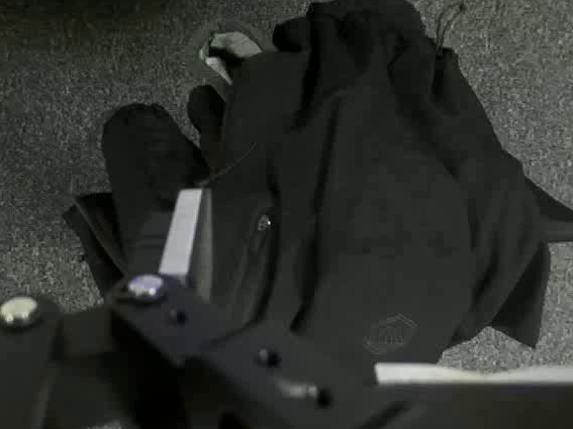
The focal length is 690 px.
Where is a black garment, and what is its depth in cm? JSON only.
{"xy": [383, 221], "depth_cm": 59.9}
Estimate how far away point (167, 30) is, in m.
1.316
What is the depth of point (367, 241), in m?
0.592
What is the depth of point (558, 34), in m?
1.529
